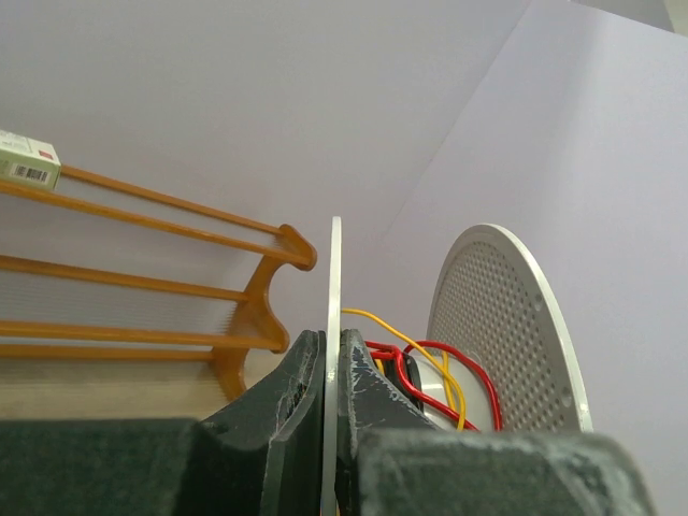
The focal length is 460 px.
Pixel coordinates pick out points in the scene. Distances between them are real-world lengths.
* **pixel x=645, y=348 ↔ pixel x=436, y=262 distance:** 40.3 cm
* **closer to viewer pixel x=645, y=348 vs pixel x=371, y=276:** pixel x=645, y=348
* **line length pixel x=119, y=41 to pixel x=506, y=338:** 58.8 cm
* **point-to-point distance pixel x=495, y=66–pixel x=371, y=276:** 52.2 cm
